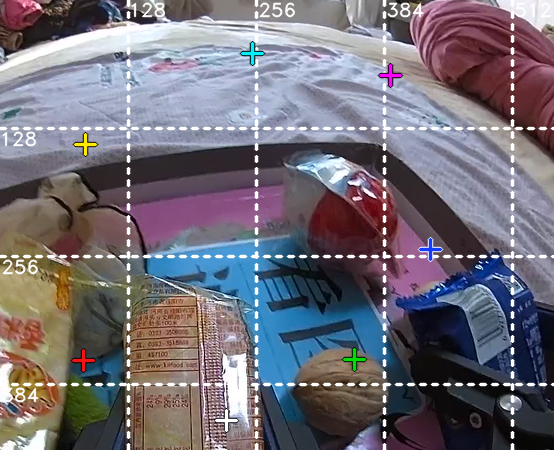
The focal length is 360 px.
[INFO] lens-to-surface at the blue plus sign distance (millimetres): 210
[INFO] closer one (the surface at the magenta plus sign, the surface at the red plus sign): surface at the red plus sign
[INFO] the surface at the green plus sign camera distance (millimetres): 117
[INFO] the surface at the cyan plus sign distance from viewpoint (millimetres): 593
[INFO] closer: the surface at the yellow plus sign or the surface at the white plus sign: surface at the white plus sign
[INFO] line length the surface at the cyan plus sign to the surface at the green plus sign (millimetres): 598
